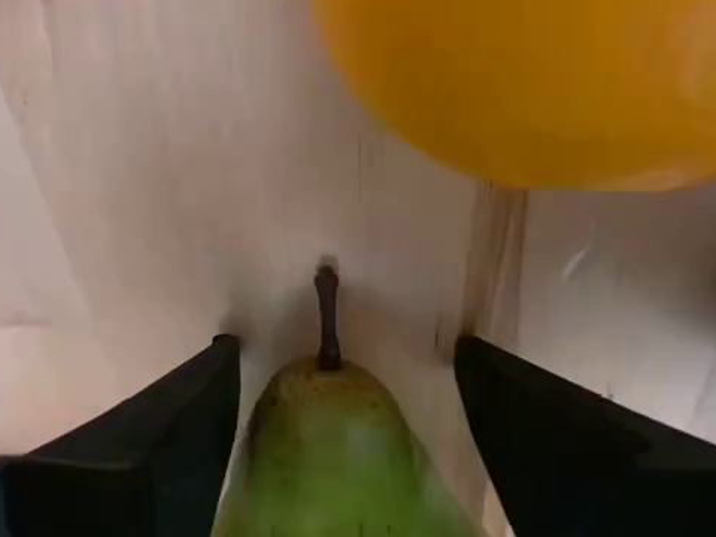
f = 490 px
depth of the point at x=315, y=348 106 millimetres
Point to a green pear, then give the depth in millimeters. x=330, y=448, 92 millimetres
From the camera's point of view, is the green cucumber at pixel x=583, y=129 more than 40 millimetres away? Green cucumber not visible
